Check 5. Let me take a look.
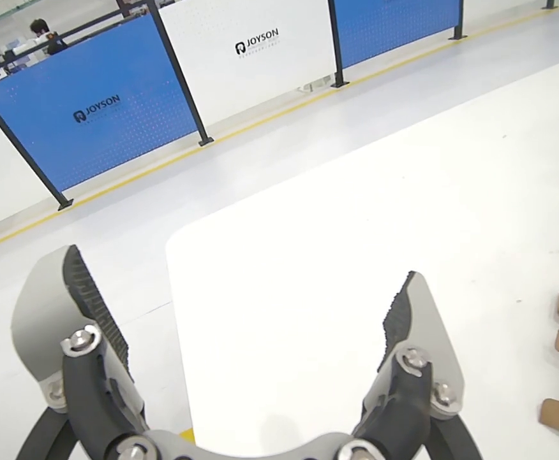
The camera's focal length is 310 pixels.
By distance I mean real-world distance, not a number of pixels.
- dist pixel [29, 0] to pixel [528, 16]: 6.18 m
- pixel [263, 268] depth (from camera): 0.40 m
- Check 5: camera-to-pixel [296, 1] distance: 2.68 m
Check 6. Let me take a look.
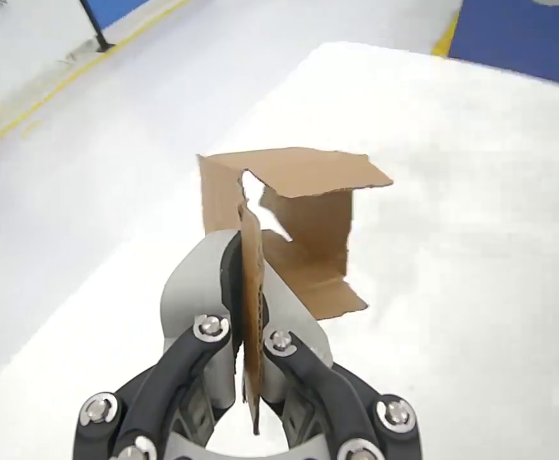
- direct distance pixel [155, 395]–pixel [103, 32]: 3.48 m
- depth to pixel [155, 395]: 0.07 m
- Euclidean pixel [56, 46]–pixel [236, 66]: 1.51 m
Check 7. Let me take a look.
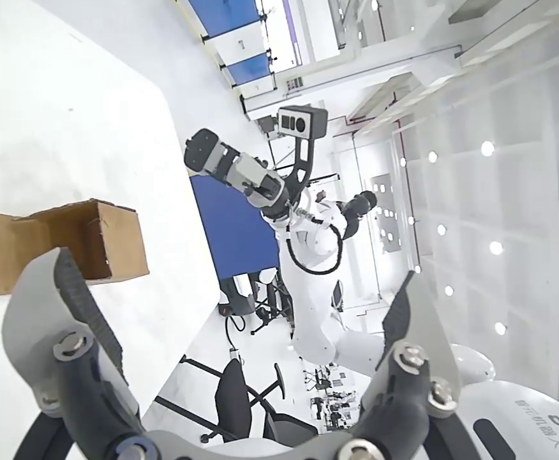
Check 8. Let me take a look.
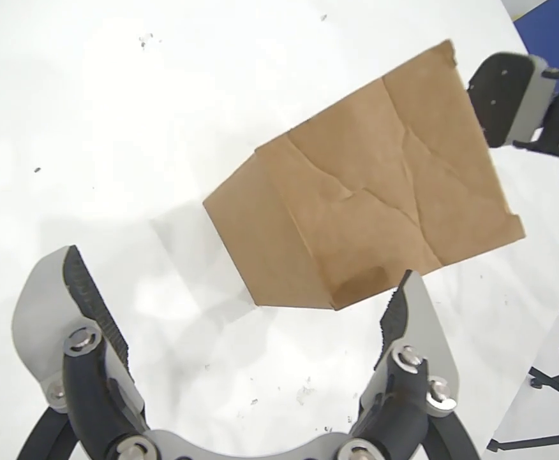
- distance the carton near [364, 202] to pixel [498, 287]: 0.32 m
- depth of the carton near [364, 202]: 0.13 m
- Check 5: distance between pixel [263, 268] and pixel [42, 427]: 0.34 m
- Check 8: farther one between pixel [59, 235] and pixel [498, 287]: Pixel [498, 287]
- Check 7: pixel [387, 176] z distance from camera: 7.20 m
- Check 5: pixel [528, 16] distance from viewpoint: 3.53 m
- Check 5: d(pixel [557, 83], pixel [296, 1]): 2.66 m
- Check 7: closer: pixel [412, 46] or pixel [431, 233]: Pixel [412, 46]
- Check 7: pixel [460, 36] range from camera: 4.82 m
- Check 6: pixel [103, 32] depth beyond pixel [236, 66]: 0.48 m
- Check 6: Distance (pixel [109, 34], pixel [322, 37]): 1.87 m
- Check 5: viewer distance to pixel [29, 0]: 3.88 m
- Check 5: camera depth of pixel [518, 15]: 3.57 m
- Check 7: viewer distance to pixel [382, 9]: 6.01 m
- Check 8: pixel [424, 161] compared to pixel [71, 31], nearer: Pixel [424, 161]
